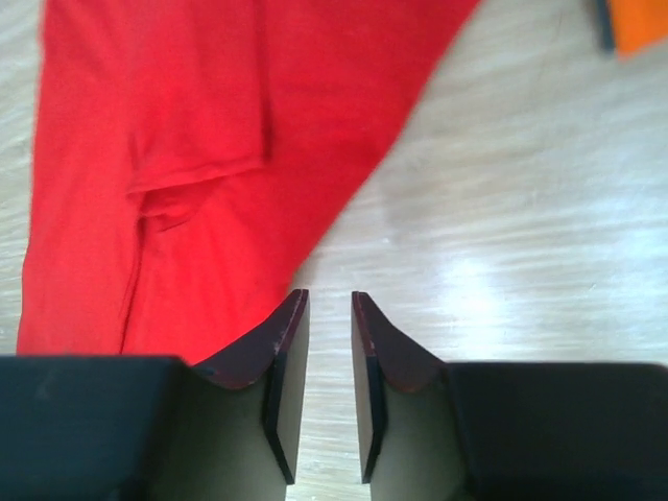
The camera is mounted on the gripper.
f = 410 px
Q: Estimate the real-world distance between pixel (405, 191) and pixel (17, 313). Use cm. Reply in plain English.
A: Pixel (17, 313) lies at a distance from pixel (405, 191) of about 41.0 centimetres.
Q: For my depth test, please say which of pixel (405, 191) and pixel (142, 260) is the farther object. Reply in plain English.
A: Comparing pixel (405, 191) with pixel (142, 260), the object at greater depth is pixel (142, 260).
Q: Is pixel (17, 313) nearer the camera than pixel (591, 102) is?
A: No.
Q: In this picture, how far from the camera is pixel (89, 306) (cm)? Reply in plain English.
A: Pixel (89, 306) is at a depth of 34.7 centimetres.
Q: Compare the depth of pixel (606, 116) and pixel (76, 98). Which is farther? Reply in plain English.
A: Of pixel (606, 116) and pixel (76, 98), the one with the larger depth is pixel (76, 98).
